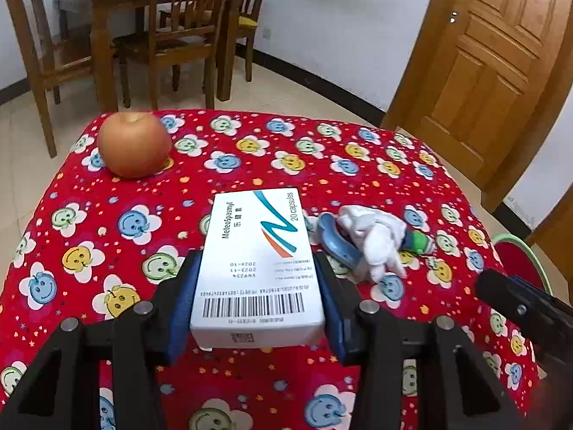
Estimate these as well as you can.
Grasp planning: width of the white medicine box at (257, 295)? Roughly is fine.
Looks like 5 cm.
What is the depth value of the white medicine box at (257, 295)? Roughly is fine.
Roughly 9 cm from the viewpoint.
